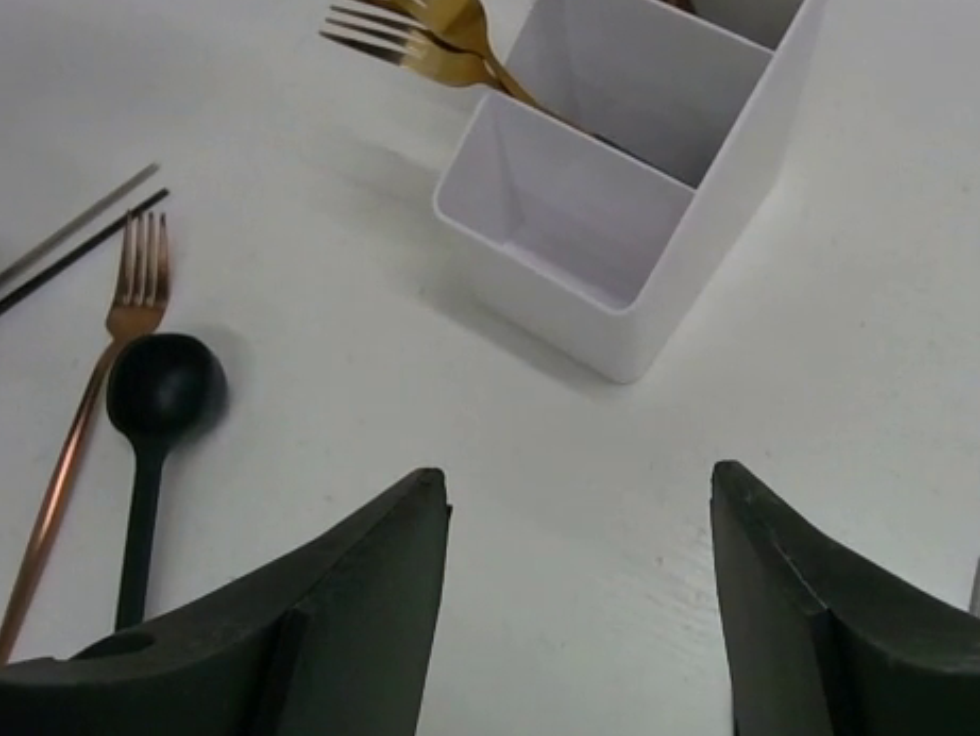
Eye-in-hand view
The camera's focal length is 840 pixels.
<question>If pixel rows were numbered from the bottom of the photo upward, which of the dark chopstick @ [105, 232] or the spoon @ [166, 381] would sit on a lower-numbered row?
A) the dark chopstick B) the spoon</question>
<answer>B)</answer>
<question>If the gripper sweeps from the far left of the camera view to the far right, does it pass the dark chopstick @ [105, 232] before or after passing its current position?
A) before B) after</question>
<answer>A)</answer>
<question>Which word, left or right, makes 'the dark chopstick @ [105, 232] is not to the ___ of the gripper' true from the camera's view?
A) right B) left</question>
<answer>A)</answer>
